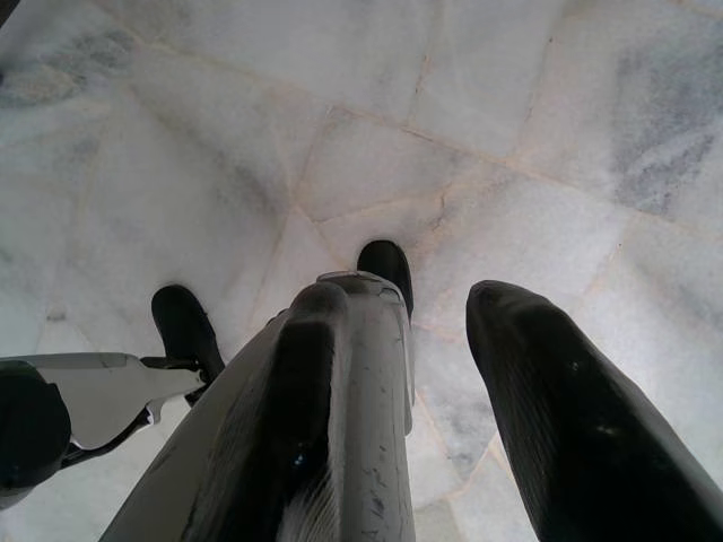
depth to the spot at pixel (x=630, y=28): 574 mm
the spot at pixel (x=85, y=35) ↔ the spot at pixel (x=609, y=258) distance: 806 mm
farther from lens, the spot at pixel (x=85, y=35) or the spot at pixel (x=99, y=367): The spot at pixel (x=85, y=35)
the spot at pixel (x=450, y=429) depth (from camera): 628 mm
